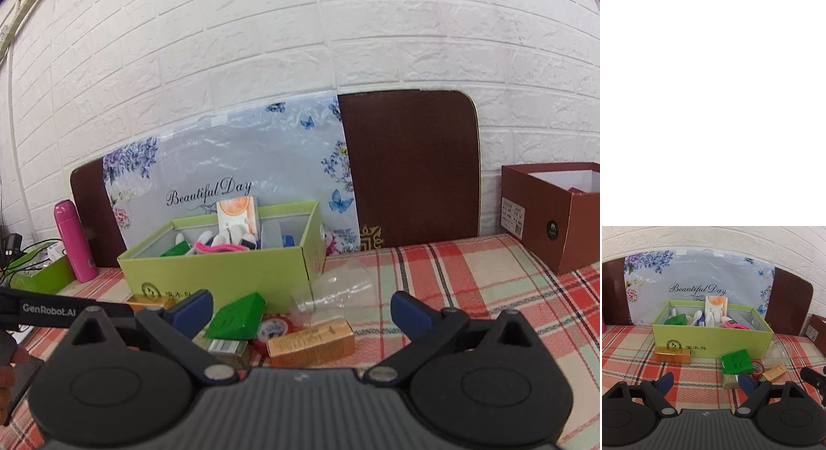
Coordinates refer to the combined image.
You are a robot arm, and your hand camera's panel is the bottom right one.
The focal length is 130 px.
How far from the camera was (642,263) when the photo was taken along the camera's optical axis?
0.962ft

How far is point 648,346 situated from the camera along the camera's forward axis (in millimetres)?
314

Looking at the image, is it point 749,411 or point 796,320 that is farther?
point 796,320

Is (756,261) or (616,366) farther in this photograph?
(756,261)

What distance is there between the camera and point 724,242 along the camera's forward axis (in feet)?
1.00

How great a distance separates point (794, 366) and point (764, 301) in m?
0.23

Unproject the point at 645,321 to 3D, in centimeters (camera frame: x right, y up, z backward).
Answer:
(-24.0, 6.1, -40.6)

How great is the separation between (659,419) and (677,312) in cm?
37.4

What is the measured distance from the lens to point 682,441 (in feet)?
0.12

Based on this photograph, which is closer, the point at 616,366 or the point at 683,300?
the point at 616,366

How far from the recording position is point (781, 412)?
54 millimetres

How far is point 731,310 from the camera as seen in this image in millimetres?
402

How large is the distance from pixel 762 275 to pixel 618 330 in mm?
514

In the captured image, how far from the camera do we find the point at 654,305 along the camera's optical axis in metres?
0.38

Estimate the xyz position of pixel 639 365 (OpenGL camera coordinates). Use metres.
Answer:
(-0.173, -0.063, -0.257)

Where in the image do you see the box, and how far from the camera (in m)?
(712, 336), 0.271 m

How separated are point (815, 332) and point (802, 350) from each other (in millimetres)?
145

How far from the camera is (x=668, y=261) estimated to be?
0.30 meters
